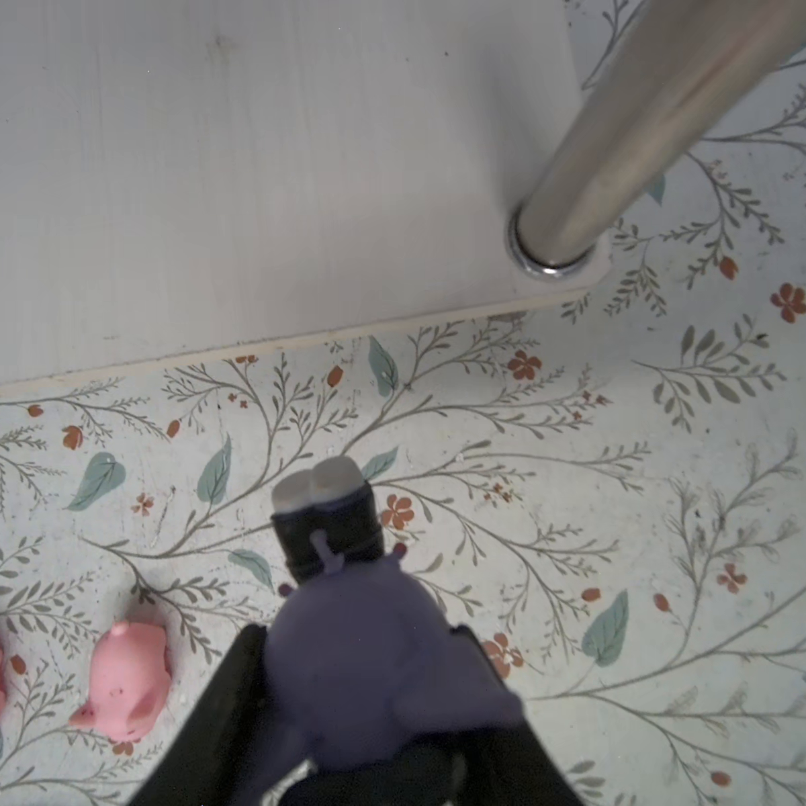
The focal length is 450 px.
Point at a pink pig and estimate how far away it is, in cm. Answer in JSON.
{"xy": [124, 703], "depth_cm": 19.1}
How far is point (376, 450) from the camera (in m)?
0.220
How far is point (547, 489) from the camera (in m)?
0.213
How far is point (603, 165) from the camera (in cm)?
10.6
